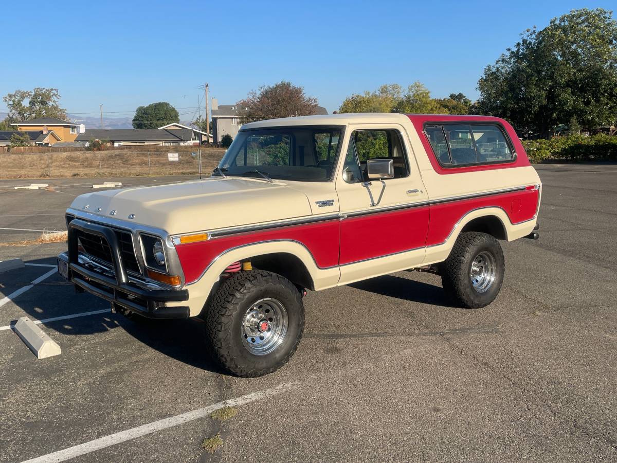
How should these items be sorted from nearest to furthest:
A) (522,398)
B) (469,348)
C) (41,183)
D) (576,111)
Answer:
(522,398) → (469,348) → (41,183) → (576,111)

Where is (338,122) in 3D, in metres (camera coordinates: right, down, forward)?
(0.29, -1.05, 5.02)

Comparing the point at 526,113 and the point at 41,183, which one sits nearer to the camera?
the point at 41,183

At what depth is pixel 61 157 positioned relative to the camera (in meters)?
35.9

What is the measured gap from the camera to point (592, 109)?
38938 millimetres

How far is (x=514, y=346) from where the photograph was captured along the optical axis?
196 inches

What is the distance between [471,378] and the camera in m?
4.34

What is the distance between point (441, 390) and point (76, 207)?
364 centimetres

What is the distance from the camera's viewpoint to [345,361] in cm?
469

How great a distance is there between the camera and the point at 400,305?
620cm

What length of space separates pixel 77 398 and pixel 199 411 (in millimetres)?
1010

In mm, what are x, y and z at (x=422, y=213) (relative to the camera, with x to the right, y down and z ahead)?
(1165, -181, 5336)

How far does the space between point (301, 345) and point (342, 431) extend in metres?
1.57

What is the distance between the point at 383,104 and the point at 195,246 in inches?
1957

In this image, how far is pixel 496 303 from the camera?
20.5 ft

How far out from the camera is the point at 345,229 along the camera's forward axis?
4.75 m

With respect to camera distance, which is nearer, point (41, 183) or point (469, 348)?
point (469, 348)

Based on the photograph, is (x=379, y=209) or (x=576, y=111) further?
(x=576, y=111)

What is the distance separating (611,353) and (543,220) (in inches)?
316

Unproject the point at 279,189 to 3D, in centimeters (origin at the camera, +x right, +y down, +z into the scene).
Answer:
(-26, -38, 471)

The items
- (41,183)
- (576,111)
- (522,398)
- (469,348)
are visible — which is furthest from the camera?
(576,111)

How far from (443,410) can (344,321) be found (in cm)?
201

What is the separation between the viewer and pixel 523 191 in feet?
20.8
